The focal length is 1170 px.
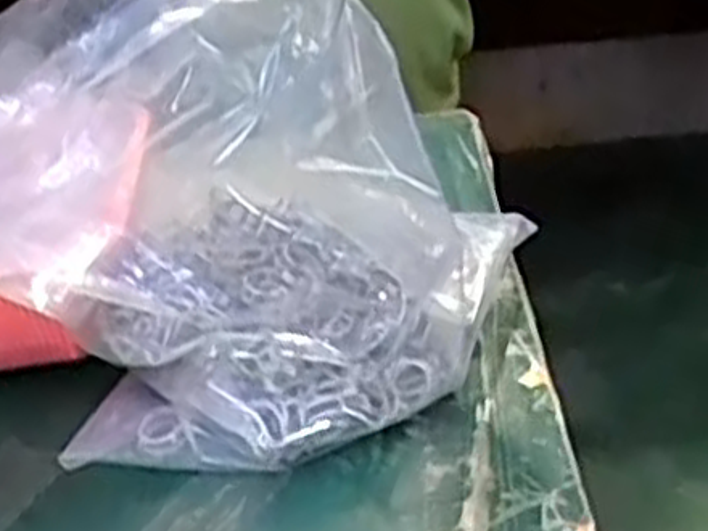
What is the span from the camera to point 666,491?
150.5 cm

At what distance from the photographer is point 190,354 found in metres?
0.551

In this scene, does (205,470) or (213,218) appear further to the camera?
(213,218)

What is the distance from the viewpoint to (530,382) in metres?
0.570

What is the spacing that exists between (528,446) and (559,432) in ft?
0.050

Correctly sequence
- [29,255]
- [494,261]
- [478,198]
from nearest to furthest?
[29,255] → [494,261] → [478,198]

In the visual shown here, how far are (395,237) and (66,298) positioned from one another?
163mm

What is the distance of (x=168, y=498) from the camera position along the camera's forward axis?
1.725 ft

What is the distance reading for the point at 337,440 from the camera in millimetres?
532

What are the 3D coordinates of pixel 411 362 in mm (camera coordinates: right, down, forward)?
(27, 46, 549)

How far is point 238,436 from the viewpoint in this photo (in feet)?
1.735

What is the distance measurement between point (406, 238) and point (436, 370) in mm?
66

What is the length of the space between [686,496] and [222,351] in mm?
1092

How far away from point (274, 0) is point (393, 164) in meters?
0.102

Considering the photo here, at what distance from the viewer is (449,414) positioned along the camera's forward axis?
1.825ft

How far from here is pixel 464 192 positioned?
2.389 ft

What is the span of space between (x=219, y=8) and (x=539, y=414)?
235mm

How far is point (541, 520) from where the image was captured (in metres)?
0.487

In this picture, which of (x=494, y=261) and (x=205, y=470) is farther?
(x=494, y=261)

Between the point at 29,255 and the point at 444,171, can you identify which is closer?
the point at 29,255

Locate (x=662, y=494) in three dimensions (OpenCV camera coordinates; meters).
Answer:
(0.395, 0.294, 1.503)

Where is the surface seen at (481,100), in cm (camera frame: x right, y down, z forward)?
(24.9, -32.1, 226.6)

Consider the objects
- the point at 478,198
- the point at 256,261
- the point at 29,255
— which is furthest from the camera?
the point at 478,198
